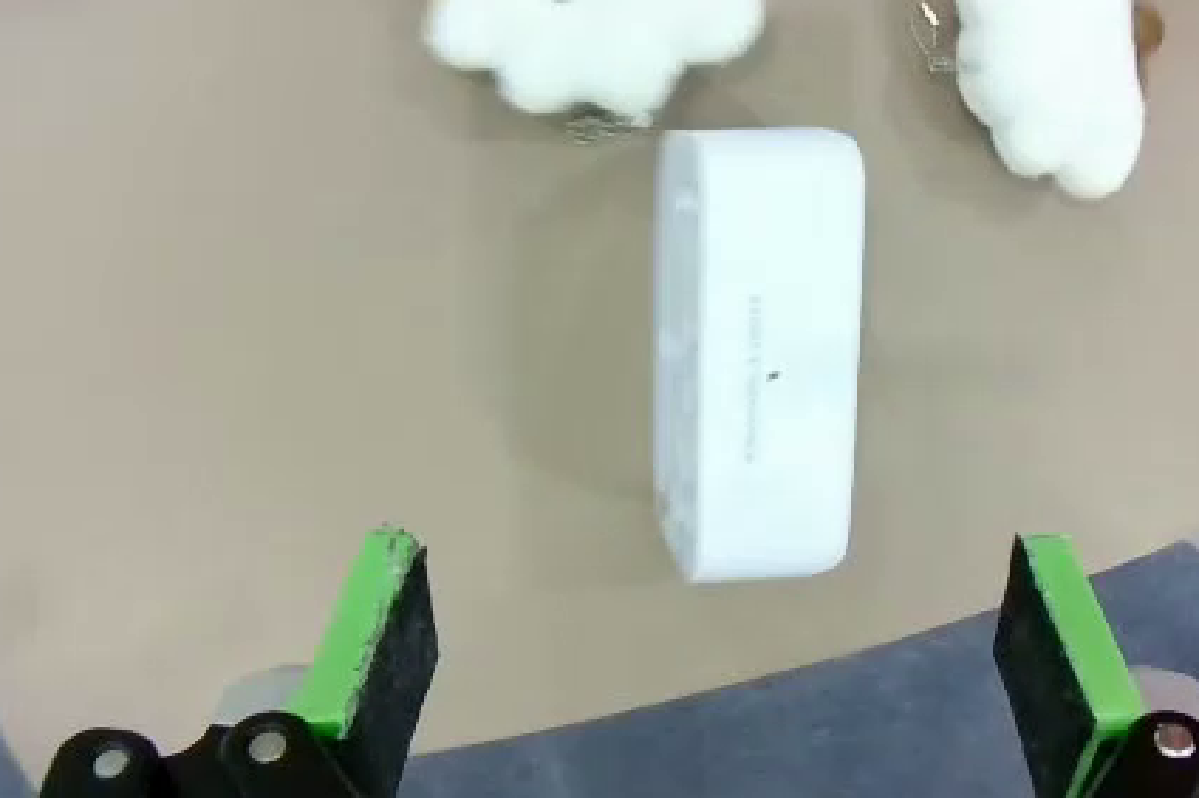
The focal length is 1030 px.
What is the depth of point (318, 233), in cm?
31.7
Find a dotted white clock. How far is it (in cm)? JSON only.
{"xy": [759, 346], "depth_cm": 28.2}
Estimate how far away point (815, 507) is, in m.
0.294
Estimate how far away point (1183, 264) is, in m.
0.402
